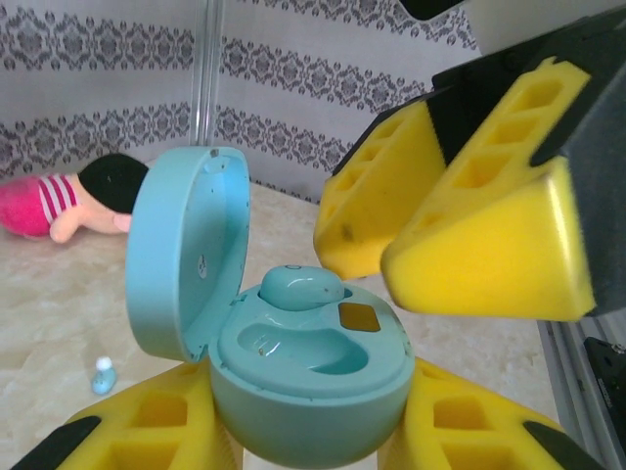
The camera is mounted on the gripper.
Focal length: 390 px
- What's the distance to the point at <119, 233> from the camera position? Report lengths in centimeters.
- Somewhere near 49.1 cm.
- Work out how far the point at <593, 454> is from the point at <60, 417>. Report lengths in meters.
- ~0.455 m
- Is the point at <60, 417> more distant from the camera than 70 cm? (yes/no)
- no
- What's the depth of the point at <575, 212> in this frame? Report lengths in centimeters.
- Its depth is about 6.9 cm.
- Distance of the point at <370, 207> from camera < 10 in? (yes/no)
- yes
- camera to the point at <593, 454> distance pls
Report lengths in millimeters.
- Close to 351 mm.
